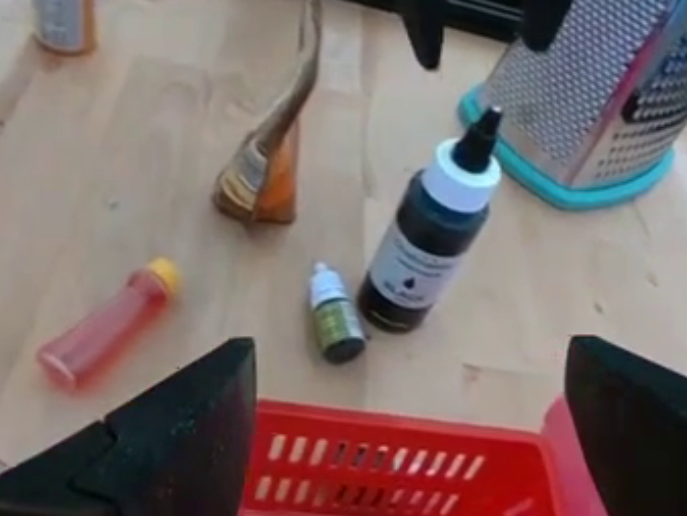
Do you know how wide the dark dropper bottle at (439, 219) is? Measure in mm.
32
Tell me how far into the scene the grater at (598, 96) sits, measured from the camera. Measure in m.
0.370
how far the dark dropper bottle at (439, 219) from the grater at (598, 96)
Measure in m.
0.170
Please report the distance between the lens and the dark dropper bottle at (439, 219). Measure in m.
0.259
